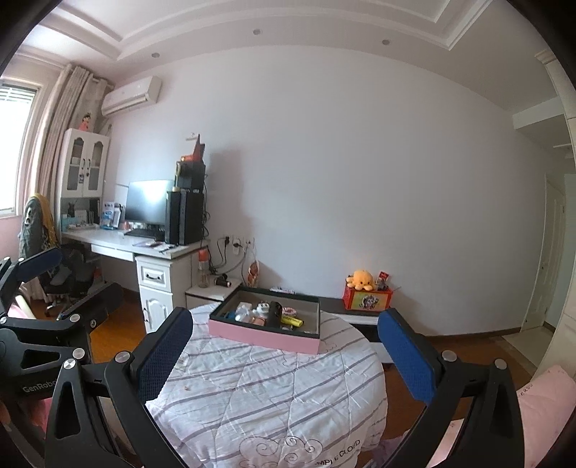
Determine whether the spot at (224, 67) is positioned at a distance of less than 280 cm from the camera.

yes

